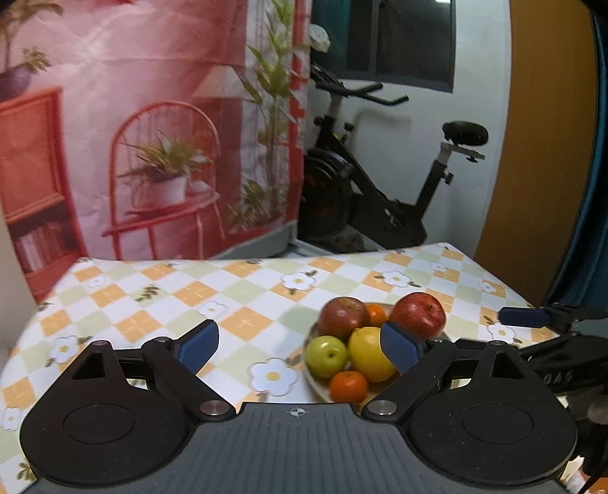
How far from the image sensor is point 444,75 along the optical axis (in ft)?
3.71

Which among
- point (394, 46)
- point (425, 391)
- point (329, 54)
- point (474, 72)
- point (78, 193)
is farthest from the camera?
point (329, 54)

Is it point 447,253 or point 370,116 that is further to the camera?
point 370,116

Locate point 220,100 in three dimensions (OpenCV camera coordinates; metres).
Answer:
(-0.265, -0.541, 0.847)

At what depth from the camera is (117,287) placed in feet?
1.37

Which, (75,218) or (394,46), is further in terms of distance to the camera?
(394,46)

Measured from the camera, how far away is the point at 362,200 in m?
1.34

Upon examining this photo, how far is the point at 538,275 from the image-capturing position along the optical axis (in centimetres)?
68.0

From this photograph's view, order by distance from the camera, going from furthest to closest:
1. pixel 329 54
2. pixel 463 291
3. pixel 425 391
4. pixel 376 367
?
1. pixel 329 54
2. pixel 463 291
3. pixel 376 367
4. pixel 425 391

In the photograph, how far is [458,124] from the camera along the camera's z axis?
85.0 cm

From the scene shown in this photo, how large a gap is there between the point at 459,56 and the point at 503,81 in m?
0.26

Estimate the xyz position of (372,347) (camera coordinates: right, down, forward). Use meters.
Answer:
(0.075, 0.091, 0.271)

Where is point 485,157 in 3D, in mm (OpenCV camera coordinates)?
(925, -493, 1113)

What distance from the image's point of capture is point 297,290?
453 millimetres

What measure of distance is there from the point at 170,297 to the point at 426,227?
139.6 cm

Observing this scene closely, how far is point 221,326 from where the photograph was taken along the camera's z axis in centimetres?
36.7

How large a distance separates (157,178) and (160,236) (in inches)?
7.53

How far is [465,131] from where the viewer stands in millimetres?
853

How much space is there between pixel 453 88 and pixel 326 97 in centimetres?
66.4

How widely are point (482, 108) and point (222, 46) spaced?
1189 millimetres

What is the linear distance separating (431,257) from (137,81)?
0.89 m

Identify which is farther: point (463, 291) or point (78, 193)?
point (78, 193)

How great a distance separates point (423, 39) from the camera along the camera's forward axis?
1.11 meters
